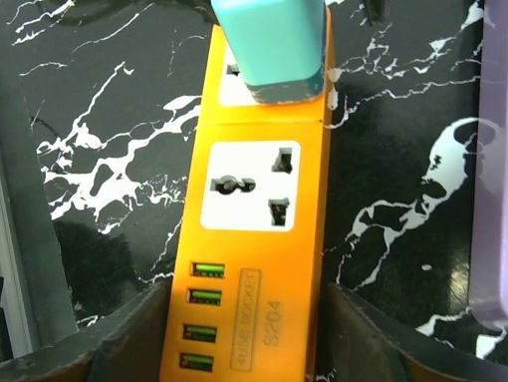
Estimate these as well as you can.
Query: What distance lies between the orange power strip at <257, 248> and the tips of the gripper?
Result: 24 millimetres
